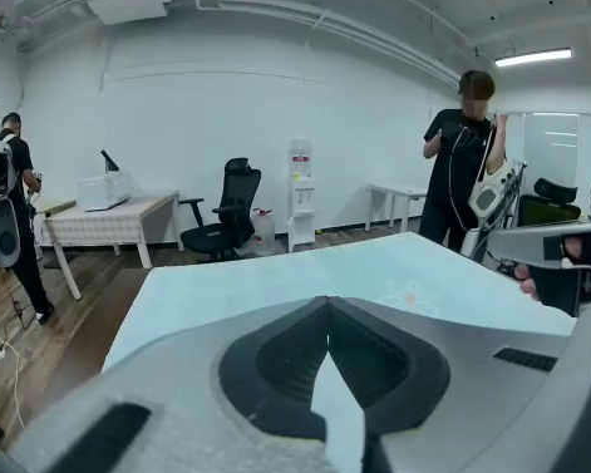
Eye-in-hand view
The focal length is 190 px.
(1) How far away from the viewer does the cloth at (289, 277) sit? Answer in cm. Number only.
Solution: 54
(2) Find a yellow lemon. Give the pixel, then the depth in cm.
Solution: not in the image
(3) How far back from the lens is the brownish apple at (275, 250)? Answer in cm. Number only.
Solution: can't see any brownish apple
